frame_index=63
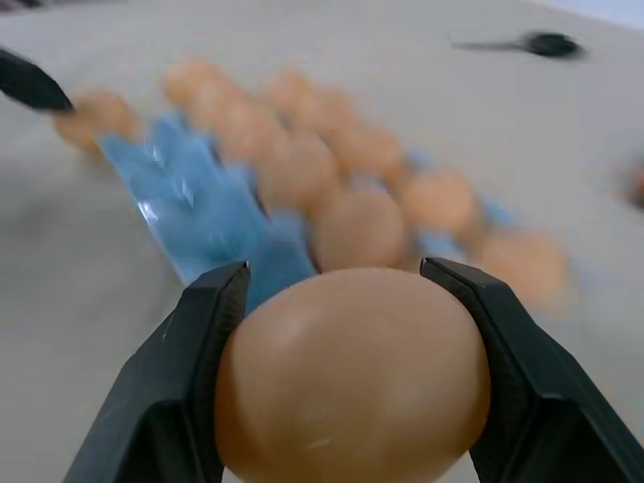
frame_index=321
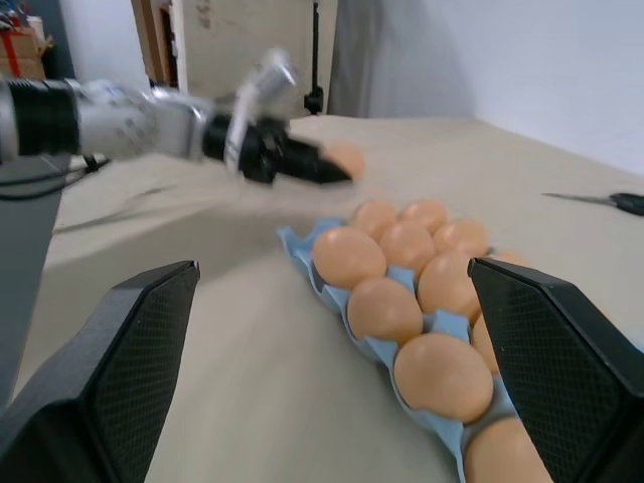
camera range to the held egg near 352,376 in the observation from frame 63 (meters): 0.060
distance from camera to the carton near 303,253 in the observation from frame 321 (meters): 0.279
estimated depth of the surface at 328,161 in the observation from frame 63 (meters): 0.207
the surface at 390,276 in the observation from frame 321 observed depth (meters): 0.259
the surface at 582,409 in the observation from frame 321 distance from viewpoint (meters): 0.062
